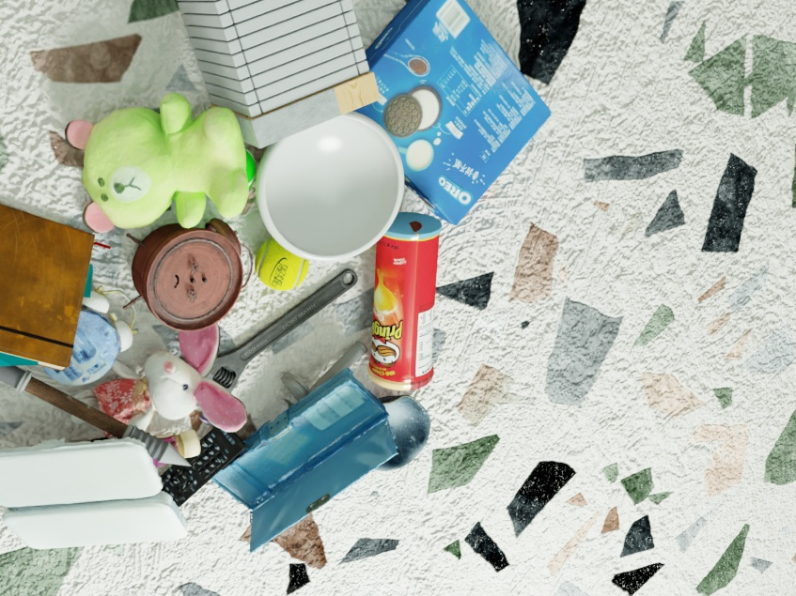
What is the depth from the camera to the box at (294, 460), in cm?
106.1
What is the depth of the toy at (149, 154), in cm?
91.7
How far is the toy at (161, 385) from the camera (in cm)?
100.6
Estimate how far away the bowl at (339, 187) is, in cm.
100.7
